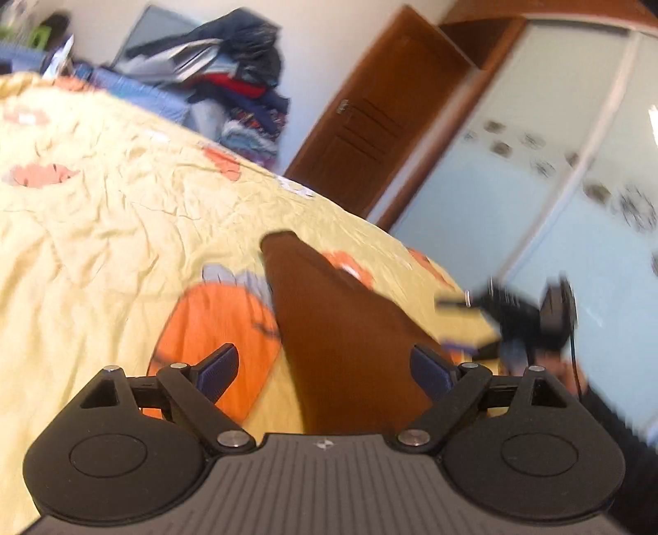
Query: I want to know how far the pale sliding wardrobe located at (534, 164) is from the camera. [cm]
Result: ~97.3cm.
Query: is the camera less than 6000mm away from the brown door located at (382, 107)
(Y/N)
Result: Y.
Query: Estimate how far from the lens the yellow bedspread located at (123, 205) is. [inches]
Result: ~10.8in.
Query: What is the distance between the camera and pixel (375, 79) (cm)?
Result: ~216.5cm.
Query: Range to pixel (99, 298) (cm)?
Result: ~18.0cm.
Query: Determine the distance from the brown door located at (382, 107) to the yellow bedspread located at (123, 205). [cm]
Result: ~257.2cm.
